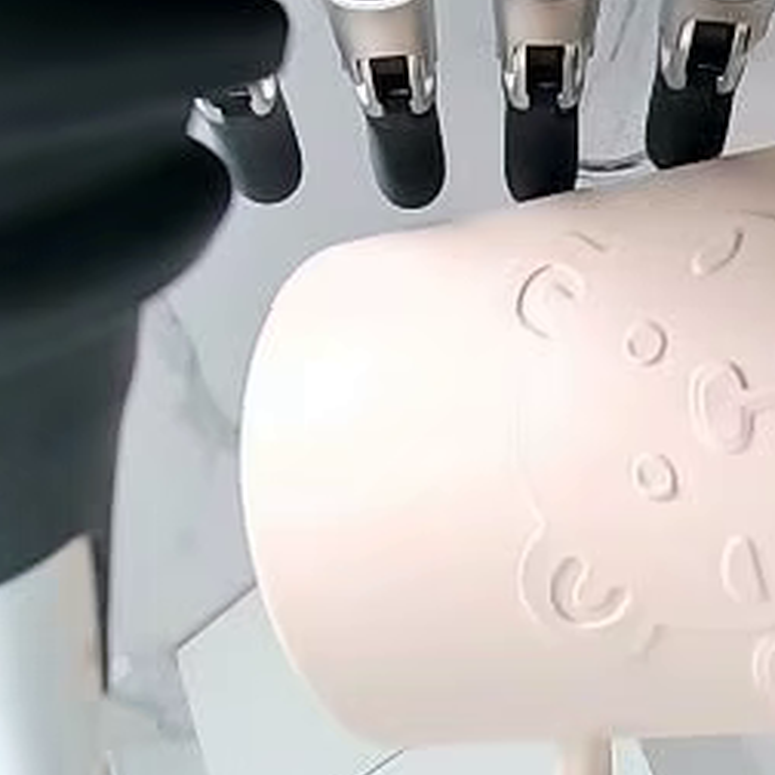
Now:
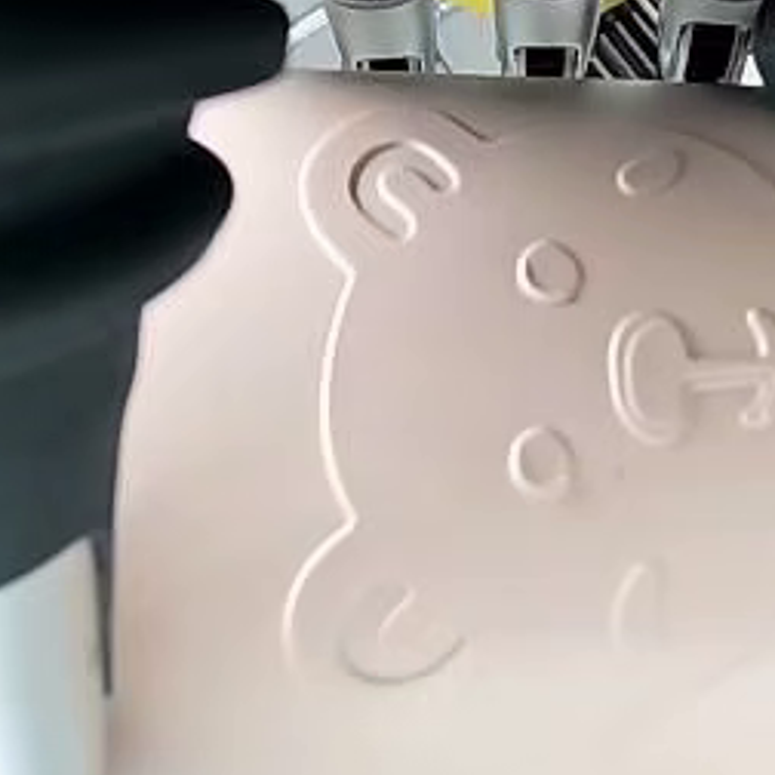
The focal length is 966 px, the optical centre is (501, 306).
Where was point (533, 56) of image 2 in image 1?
on the gripper
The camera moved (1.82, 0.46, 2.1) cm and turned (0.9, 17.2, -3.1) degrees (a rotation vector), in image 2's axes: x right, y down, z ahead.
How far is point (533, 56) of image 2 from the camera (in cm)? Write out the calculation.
Same point in image 1: it moves with the camera, so can't triangulate
Estimated depth ≈ 14.7 cm
